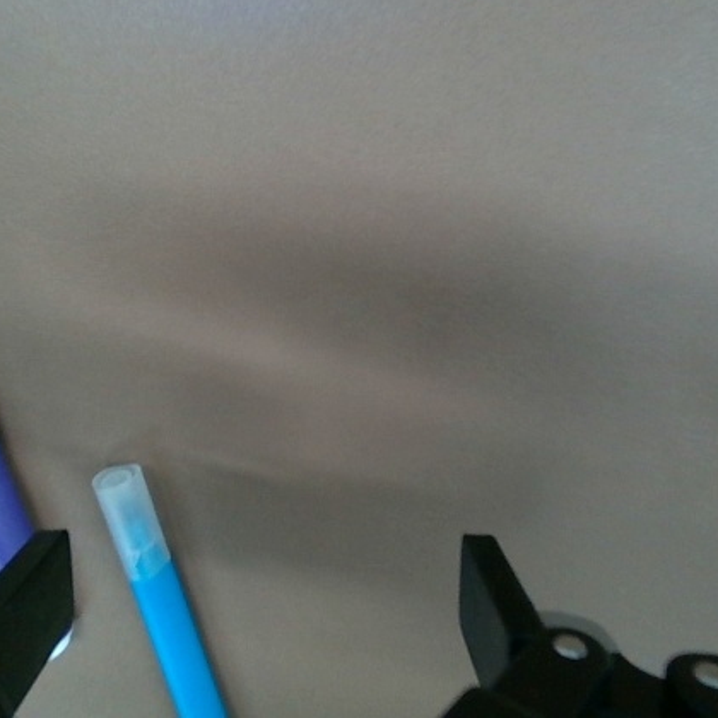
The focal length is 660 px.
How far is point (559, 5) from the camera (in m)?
0.168
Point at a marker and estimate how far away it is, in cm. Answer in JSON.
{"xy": [120, 488], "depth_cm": 20.3}
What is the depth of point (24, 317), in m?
0.193
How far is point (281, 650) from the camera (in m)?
0.234
